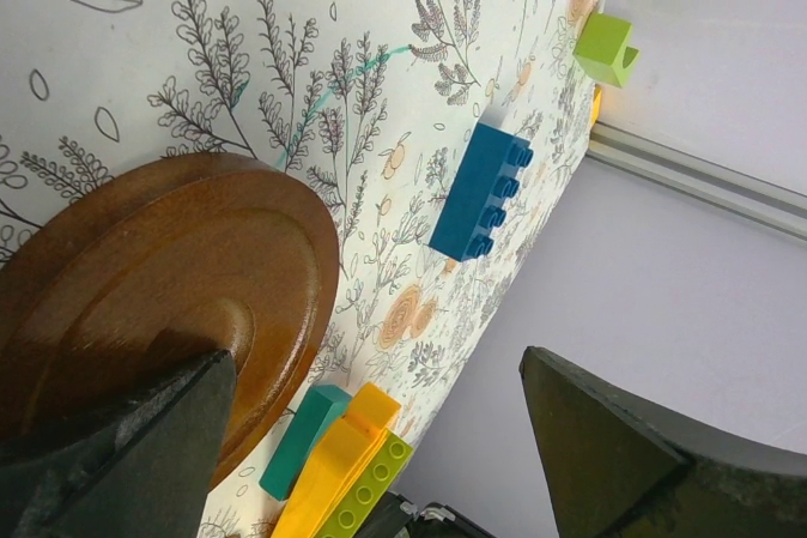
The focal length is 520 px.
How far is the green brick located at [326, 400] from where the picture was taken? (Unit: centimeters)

21.9

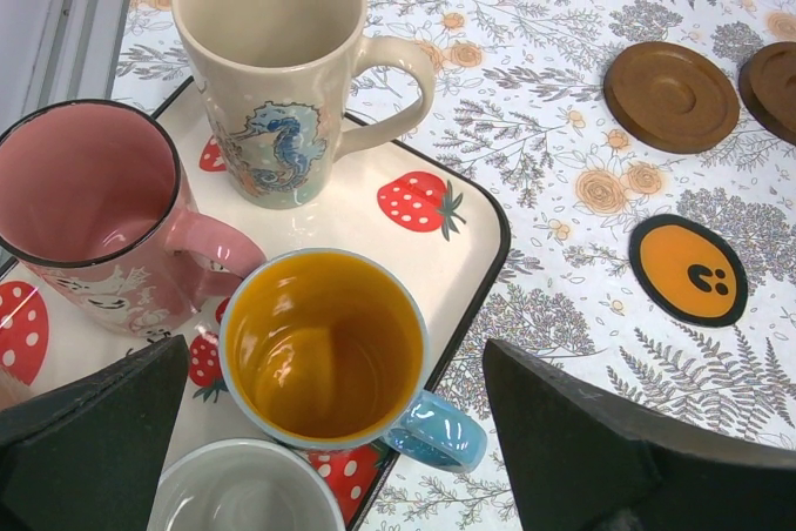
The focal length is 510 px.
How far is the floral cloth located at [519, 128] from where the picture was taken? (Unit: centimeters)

40.2

